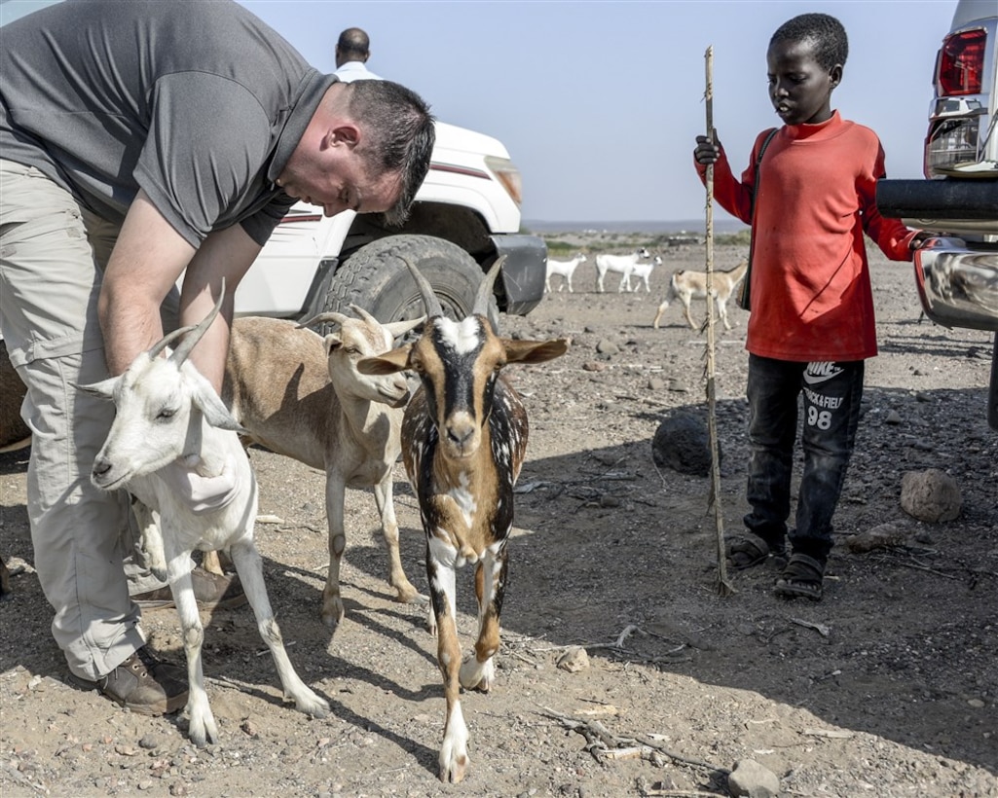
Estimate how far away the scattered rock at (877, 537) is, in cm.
528.9
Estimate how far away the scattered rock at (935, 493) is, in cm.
567.6
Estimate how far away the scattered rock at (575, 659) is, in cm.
422.7
